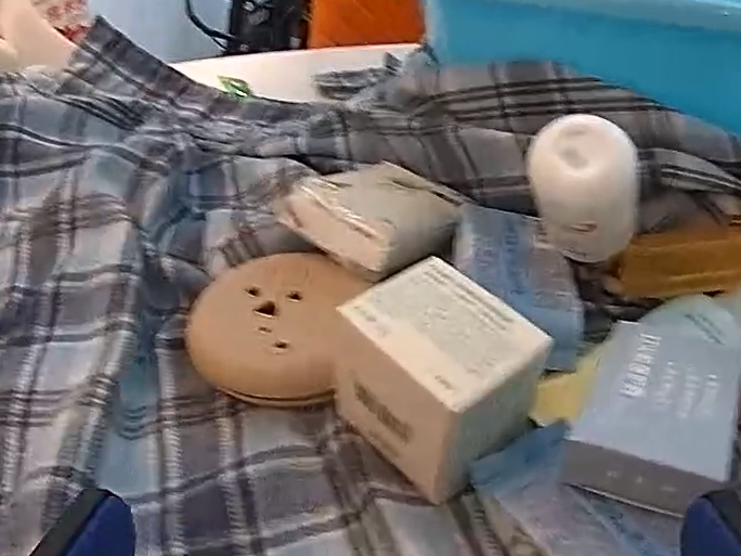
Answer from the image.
<question>To end up at the grey box seen at x=659, y=416, should the tan disc be nudged left or right?</question>
<answer>Right</answer>
<question>Which horizontal direction does the tan disc take toward the white jar in this image, right or left?</question>
<answer>Right</answer>
<question>If the white jar stays put, which way does the white box seen at x=442, y=367 go to reach it, right or left?</question>
<answer>Right</answer>
<question>The grey box seen at x=659, y=416 doesn't move. Which direction in the frame, up or down, does the white jar have to travel to reach it?</question>
<answer>Down</answer>
